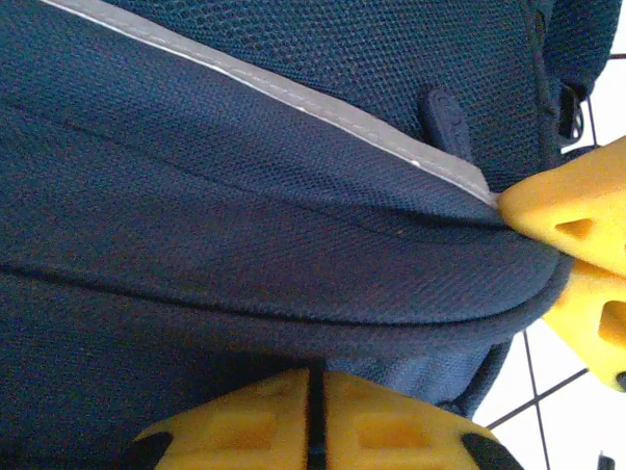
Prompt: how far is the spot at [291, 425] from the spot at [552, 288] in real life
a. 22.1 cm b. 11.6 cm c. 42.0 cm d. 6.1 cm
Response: d

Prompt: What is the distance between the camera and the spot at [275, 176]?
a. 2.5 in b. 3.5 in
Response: b

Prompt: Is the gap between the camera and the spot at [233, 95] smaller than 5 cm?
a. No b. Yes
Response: a

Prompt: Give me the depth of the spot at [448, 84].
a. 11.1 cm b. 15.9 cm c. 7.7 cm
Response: a

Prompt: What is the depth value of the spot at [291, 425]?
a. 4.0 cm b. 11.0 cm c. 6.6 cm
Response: c

